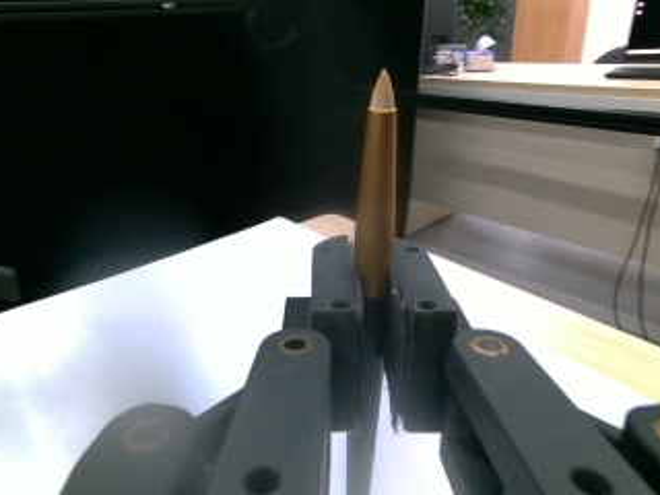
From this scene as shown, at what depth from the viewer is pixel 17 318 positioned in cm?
49.4

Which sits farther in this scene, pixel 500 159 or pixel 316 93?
pixel 500 159

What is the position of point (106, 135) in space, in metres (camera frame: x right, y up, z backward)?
(-0.555, 0.279, -1.099)

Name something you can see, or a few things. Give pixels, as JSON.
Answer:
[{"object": "brown brush", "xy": [376, 186]}]

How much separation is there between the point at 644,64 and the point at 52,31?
5.480 feet

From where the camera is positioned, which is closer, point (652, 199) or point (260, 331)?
point (260, 331)

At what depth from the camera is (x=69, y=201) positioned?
1.082 metres

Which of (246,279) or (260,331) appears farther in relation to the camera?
(246,279)

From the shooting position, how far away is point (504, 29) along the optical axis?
423.1 cm

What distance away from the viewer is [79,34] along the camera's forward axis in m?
1.001

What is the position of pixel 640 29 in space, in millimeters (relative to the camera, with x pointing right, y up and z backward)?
(1010, 709, -1456)

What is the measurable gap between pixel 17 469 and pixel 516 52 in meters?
4.876

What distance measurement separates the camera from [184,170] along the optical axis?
124.0cm

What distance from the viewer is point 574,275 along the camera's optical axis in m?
1.648

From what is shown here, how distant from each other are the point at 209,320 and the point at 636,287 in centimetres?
144.1

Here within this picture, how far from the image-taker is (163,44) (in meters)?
1.111

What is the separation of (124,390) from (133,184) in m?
0.901

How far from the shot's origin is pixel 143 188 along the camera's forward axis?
1183 millimetres
